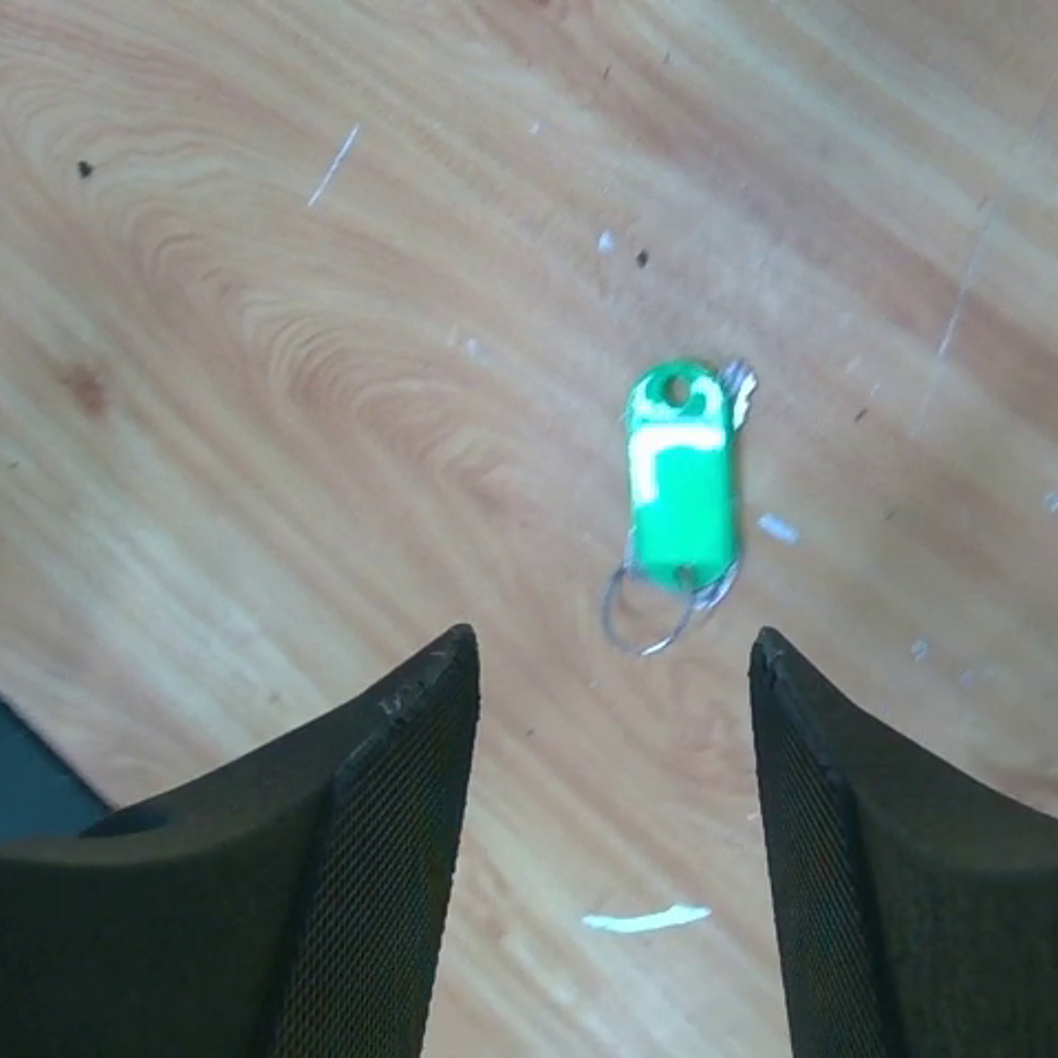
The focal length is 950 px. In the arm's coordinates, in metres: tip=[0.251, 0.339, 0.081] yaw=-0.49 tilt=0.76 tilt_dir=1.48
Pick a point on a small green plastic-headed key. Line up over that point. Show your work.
Small green plastic-headed key: at (682, 452)
Where the gripper would land: (718, 568)
Offset right in the picture ≈ -0.008 m
Offset up in the picture ≈ 0.024 m
Picture right, in the arm's axes = (cos(yaw), sin(yaw)) = (cos(-0.49), sin(-0.49)) = (0.882, -0.471)
Picture up, in the arm's axes = (-sin(yaw), cos(yaw)) = (0.471, 0.882)
Move = offset right · picture right + offset up · picture up = -0.008 · (0.882, -0.471) + 0.024 · (0.471, 0.882) = (0.004, 0.025) m
New position = tip + move = (0.251, 0.339) + (0.004, 0.025) = (0.255, 0.364) m
Length of the move = √(0.004² + 0.025²) = 0.025 m
Lined up already (within 0.02 m)? 0.025 ≥ 0.02, so no
